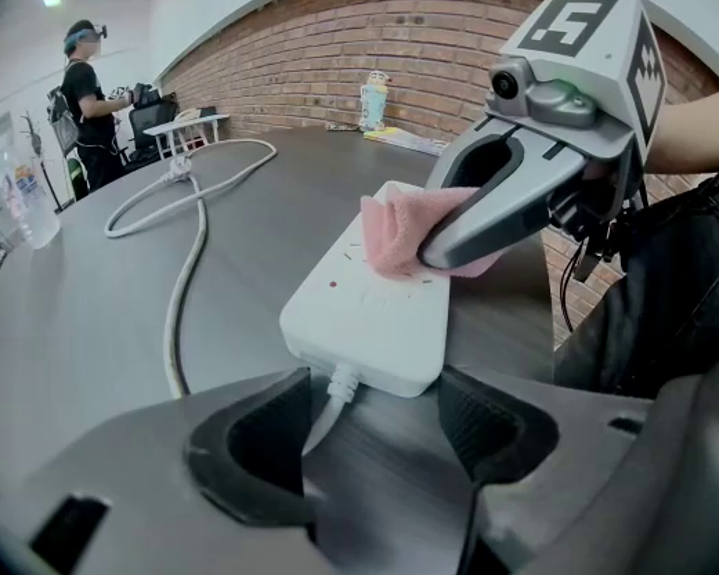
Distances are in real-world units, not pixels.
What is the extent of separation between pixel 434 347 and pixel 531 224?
8.2 cm

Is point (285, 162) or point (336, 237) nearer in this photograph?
point (336, 237)

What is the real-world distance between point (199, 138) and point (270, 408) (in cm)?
210.6

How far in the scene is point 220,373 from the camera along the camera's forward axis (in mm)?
107

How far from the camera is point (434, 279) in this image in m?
0.129

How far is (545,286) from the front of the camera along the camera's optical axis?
173mm

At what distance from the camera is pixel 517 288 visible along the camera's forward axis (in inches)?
6.67

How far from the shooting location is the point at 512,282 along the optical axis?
17.4cm

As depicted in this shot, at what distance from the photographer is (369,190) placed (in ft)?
0.933

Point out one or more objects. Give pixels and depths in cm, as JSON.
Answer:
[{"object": "power strip", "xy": [372, 304], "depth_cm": 11.3}]

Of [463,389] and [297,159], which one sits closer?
[463,389]

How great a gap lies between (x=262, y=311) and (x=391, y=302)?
0.088m

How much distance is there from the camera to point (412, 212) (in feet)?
0.322

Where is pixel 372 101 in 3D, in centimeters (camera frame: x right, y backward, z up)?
(3.4, -55.3, 63.0)

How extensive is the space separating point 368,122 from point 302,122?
54.7cm

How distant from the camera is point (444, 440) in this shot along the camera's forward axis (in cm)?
9.3

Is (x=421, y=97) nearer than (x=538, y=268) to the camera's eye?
No

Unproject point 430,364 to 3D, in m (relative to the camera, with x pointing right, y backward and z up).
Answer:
(0.033, -0.093, -0.037)
